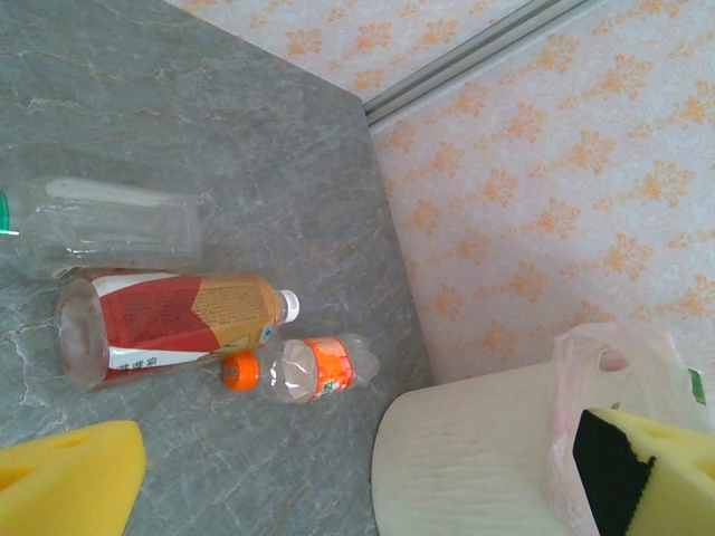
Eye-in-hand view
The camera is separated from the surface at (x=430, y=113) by 27.5 inches.
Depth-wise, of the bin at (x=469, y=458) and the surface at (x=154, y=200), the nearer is the surface at (x=154, y=200).
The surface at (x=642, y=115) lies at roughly 20.8 inches from the camera.
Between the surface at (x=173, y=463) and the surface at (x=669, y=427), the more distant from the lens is the surface at (x=173, y=463).
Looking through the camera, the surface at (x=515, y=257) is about 24.5 inches away.
